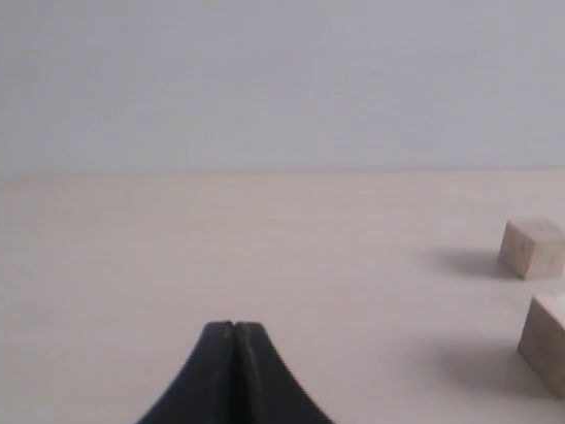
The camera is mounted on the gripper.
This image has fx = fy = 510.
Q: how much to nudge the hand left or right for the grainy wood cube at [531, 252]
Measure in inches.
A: Approximately 10.4in to the right.
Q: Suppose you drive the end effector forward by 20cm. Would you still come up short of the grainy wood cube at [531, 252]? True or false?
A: True
